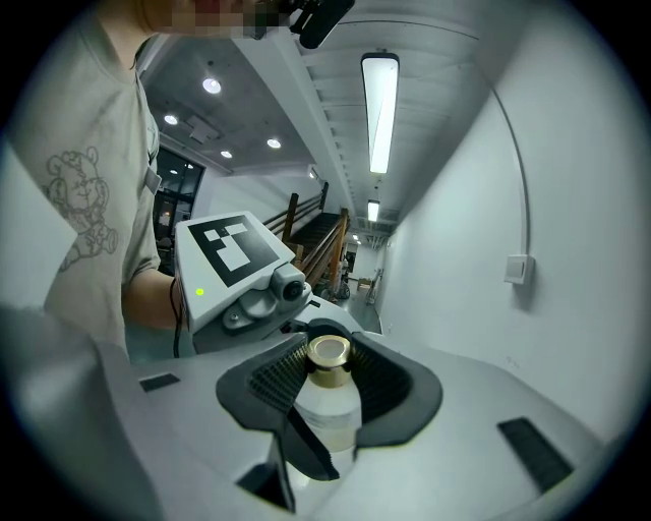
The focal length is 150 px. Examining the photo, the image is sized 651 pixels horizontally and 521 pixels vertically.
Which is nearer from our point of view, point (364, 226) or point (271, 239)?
point (271, 239)

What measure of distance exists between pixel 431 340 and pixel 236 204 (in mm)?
3086

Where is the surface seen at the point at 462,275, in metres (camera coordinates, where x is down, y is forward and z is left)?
(0.087, 0.655, -0.692)

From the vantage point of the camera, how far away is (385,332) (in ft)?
7.80

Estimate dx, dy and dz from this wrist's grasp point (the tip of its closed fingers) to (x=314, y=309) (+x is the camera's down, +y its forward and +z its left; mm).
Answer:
(-3, 40, 7)

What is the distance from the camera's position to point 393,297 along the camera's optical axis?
240.0 centimetres

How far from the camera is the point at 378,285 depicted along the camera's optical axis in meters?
4.31

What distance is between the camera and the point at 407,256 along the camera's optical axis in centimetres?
204.6

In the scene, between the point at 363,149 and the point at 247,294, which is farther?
the point at 363,149

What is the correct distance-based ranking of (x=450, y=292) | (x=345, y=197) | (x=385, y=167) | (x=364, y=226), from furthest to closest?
(x=364, y=226)
(x=345, y=197)
(x=385, y=167)
(x=450, y=292)

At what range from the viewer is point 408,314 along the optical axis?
56.50 inches

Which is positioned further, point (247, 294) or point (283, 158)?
point (283, 158)

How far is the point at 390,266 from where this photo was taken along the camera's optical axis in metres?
3.38

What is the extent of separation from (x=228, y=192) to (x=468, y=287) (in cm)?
302.0

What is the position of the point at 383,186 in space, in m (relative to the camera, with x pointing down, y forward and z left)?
(-1.258, 2.474, -0.956)

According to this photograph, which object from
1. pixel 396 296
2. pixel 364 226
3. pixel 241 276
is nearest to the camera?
pixel 241 276

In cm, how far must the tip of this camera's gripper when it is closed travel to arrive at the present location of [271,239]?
9.1

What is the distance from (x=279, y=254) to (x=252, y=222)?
0.146 ft

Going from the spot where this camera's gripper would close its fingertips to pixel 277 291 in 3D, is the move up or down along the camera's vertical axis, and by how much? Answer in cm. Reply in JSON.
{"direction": "up", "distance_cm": 2.7}

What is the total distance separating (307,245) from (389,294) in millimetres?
2327

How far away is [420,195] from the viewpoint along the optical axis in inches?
68.97

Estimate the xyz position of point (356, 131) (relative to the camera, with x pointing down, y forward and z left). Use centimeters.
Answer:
(-137.2, 138.0, -29.4)

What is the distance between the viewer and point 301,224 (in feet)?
15.70

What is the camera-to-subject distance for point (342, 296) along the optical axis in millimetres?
4560

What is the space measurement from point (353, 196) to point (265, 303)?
11.442 ft

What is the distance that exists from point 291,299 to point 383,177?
259.9 cm

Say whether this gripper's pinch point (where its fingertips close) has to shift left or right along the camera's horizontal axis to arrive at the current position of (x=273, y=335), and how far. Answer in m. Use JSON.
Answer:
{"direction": "left", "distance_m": 0.037}
